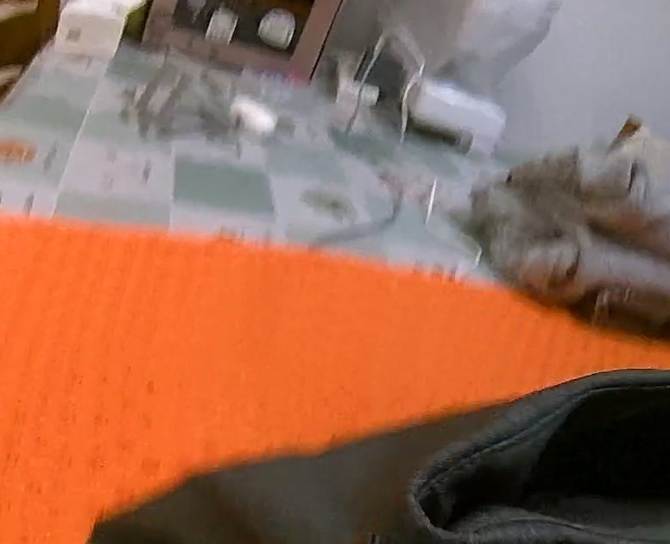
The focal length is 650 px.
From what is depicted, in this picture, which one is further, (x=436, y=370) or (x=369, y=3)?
(x=369, y=3)

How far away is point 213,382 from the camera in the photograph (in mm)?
372

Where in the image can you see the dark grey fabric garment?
[643,483]

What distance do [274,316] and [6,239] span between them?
20.6cm

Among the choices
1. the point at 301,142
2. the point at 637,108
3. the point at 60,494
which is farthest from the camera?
the point at 637,108

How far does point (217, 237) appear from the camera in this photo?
0.523m

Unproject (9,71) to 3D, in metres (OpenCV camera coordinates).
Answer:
(-0.545, -0.356, 0.945)

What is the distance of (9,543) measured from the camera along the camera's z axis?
0.794 feet

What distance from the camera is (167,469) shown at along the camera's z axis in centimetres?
30.7

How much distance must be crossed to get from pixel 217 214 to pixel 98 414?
0.855 ft

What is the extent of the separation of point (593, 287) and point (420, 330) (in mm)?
201

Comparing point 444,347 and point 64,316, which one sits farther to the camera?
point 444,347

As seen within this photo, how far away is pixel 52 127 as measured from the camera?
595 mm

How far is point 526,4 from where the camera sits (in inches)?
33.04

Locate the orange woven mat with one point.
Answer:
(82, 371)

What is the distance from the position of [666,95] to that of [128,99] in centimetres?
127.3

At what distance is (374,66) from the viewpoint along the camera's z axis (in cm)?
94.8

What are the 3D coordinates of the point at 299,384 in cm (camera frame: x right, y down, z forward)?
(-2.3, 7.0, 39.7)

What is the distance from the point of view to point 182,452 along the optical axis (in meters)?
0.321

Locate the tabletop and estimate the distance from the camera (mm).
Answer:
(220, 190), 593 mm
